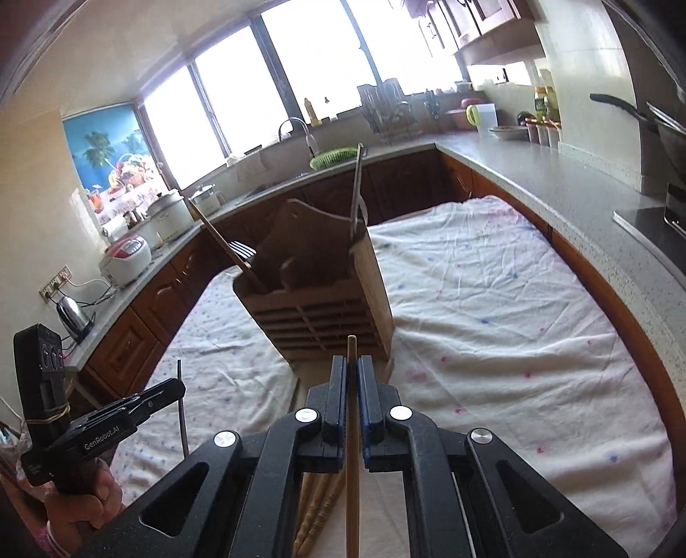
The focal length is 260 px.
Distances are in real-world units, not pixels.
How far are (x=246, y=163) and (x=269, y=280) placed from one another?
5.489 feet

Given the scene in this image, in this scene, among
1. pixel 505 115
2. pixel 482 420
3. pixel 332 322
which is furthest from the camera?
pixel 505 115

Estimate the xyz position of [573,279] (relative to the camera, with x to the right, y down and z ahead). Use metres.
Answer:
(0.295, -0.019, 0.250)

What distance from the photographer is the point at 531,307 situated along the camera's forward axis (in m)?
0.253

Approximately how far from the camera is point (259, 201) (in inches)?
48.51

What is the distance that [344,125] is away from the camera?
1.383 meters

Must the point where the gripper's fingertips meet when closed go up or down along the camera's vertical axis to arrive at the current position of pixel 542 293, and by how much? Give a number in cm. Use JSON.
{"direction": "up", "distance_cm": 3.7}

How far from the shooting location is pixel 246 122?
1.527 metres

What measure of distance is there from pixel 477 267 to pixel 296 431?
1.136 ft

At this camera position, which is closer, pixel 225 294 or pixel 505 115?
pixel 225 294

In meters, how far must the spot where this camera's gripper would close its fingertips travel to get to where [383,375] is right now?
0.146

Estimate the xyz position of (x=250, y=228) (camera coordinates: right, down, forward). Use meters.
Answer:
(-0.529, -0.352, 1.336)

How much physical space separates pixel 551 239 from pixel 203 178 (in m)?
2.224

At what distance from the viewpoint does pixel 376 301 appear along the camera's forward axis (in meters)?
0.256

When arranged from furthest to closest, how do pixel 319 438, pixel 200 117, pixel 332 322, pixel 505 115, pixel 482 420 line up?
pixel 200 117 > pixel 505 115 > pixel 332 322 > pixel 482 420 > pixel 319 438

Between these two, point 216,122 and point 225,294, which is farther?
point 216,122

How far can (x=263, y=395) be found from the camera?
29.2 cm

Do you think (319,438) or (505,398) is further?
(505,398)

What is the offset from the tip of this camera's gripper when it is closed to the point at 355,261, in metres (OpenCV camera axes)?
(0.005, -0.063, 0.082)

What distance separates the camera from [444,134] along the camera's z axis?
1.107 meters

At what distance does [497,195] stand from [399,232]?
27.3cm

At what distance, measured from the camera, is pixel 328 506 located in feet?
0.549

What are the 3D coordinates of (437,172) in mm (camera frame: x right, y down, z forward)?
(404, -549, 1061)

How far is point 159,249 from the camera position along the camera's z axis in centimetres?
133.5

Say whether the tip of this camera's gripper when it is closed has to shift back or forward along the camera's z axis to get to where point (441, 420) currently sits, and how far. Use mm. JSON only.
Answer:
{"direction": "forward", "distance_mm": 73}

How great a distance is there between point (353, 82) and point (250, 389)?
5.931 ft

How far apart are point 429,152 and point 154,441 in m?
1.303
